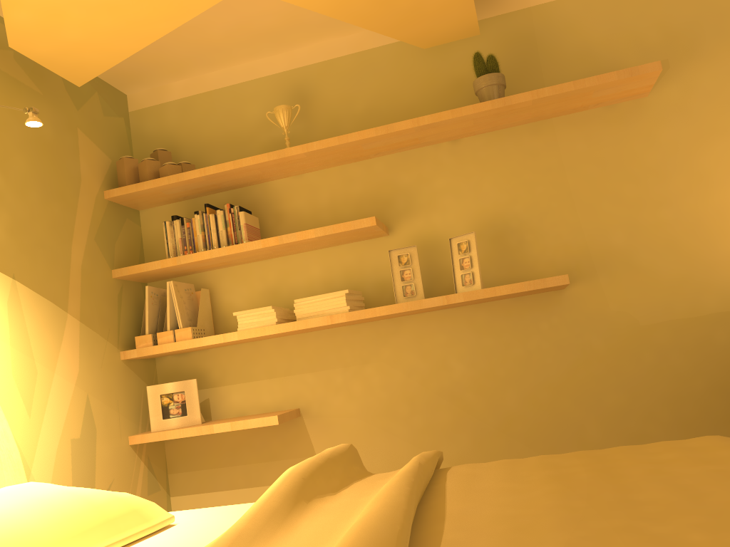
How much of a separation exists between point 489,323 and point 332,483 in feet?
4.77

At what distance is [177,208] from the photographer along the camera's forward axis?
3.37 meters

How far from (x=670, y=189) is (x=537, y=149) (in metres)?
0.61

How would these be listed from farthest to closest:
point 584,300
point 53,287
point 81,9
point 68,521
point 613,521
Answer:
1. point 584,300
2. point 53,287
3. point 81,9
4. point 68,521
5. point 613,521

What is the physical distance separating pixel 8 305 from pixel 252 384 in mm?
1182

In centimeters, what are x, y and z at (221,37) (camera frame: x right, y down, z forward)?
(-70, -115, 307)

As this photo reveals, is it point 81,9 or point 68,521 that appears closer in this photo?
point 68,521

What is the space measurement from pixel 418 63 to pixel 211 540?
7.94 ft

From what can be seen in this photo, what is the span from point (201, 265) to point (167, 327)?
356mm

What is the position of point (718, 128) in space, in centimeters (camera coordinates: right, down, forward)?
(156, -64, 279)

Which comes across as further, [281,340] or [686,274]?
[281,340]

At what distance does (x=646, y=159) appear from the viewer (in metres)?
2.85

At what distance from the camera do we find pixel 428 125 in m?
2.81

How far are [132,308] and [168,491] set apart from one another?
95 centimetres

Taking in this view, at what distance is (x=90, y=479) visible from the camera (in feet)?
8.74

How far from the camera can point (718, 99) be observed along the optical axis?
2.81 m

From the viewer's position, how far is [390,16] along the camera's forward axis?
2.65m

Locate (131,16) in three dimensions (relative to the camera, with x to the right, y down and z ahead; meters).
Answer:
(-0.87, -0.97, 2.37)

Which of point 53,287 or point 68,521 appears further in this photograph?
point 53,287

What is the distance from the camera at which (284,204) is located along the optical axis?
3229mm

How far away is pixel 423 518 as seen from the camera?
4.21ft

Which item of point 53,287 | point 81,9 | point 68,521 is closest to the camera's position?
point 68,521

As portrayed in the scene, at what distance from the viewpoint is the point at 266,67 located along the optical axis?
3.33 metres
